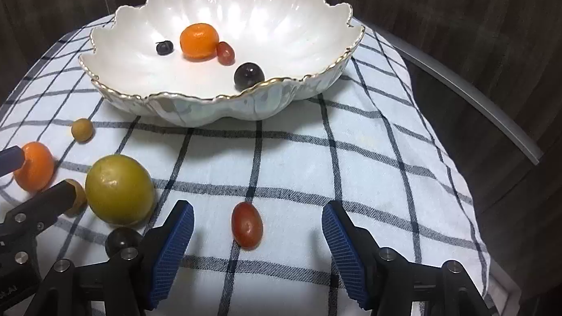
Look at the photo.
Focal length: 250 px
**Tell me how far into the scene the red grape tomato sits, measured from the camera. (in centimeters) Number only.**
14.0

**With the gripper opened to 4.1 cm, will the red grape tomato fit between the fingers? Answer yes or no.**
yes

